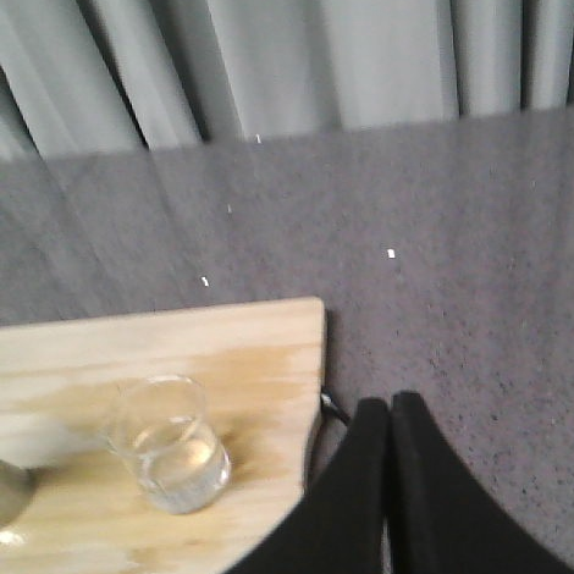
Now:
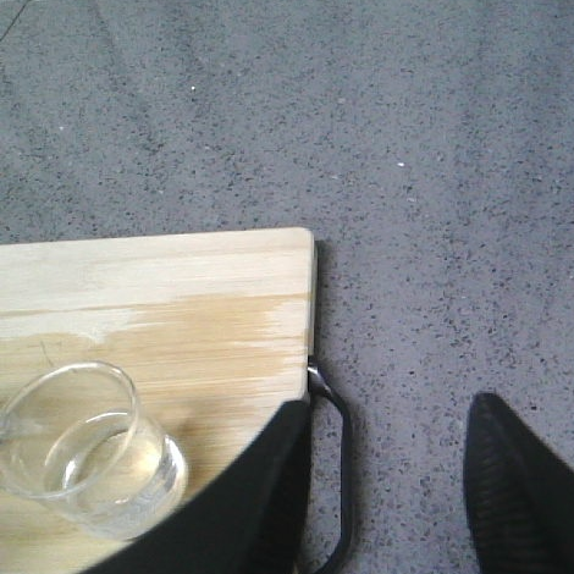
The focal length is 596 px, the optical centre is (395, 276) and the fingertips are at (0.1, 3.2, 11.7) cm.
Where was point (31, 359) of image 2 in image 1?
[110, 397]
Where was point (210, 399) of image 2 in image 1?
[247, 418]
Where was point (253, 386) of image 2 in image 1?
[279, 407]
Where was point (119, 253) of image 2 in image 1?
[175, 322]
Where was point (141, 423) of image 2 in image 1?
[202, 425]
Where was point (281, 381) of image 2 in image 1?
[300, 403]
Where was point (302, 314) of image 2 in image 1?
[316, 357]
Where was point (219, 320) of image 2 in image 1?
[252, 364]
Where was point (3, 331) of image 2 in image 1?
[88, 379]
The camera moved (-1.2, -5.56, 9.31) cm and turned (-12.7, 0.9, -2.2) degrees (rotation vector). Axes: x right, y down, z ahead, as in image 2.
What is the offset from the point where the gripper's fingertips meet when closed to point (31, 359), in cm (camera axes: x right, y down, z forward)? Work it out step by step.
Match in image 1: (110, 397)
Lens distortion: small
Corrected for the turn = (110, 397) rotated by (12.7, -0.9, 2.2) degrees = (102, 253)
Shift in y = 253 − 359 = -106 px
Pixels from centre = 253 − 276 = -23 px
Depth = (focal length × move down − pixels from centre × move ahead) / shift = (596 × (-5.56) − (-23) × 9.31) / (-106) = (-3313.76 − (-214.13)) / (-106) = -3099.63 / (-106) = 29.2 cm
Right of the camera ≈ -17.6 cm
Down from the camera ≈ 4.0 cm
From the fingertips = (right, down, depth) − fingertips = (-17.6, 4.0, 29.2) − (0.1, 3.2, 11.7) = (-17.7, 0.8, 17.5) cm
Between the fingers? no
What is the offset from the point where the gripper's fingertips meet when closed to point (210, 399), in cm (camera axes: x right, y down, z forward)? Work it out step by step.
Match in image 1: (247, 418)
Lens distortion: small
Corrected for the turn = (247, 418) rotated by (12.7, -0.9, 2.2) degrees = (238, 278)
Shift in y = 278 − 399 = -121 px
Pixels from centre = 278 − 276 = 2 px
Depth = (focal length × move down − pixels from centre × move ahead) / shift = (596 × (-5.56) − 2 × 9.31) / (-121) = (-3313.76 − 18.62) / (-121) = -3332.38 / (-121) = 27.5 cm
Right of the camera = (x − centre x) × depth / focal length = (210 − 395) × 27.5 / 596 = -8.5 cm
Down from the camera = (y − centre y) × depth / focal length = (399 − 276) × 27.5 / 596 = 5.7 cm
From the fingertips = (right, down, depth) − fingertips = (-8.5, 5.7, 27.5) − (0.1, 3.2, 11.7) = (-8.6, 2.5, 15.8) cm
Between the fingers? no
